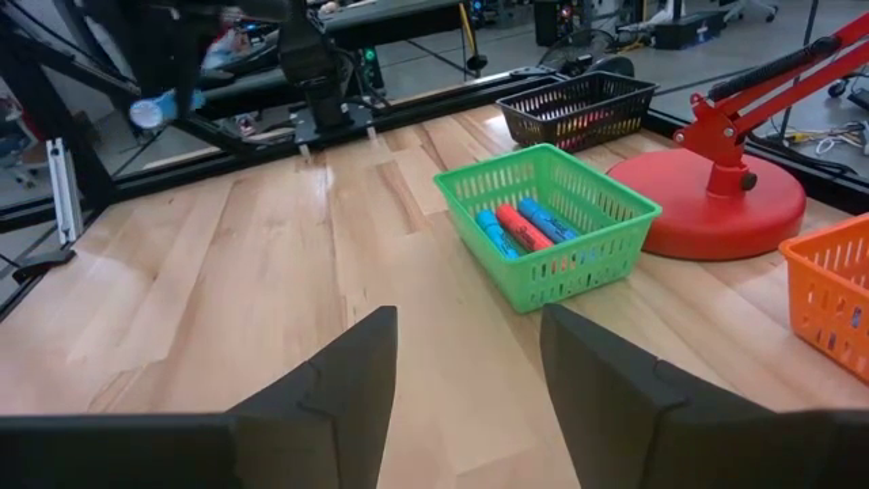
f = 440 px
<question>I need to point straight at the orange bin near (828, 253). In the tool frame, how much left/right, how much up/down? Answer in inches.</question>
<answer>Right: 8.3 in; down: 1.2 in</answer>
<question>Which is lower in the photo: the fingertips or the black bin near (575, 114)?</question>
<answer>The fingertips</answer>
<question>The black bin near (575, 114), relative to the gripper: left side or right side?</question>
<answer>Right</answer>
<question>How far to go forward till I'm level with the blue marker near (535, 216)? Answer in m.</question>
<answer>About 0.264 m</answer>
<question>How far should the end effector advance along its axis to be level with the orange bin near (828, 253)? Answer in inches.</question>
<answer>About 5.1 in</answer>
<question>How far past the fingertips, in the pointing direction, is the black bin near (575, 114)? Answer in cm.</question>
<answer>About 40.4 cm</answer>
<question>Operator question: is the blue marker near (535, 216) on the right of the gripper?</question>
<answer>Yes</answer>
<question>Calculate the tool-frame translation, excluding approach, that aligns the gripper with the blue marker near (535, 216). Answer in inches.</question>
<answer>Right: 3.1 in; down: 2.0 in</answer>
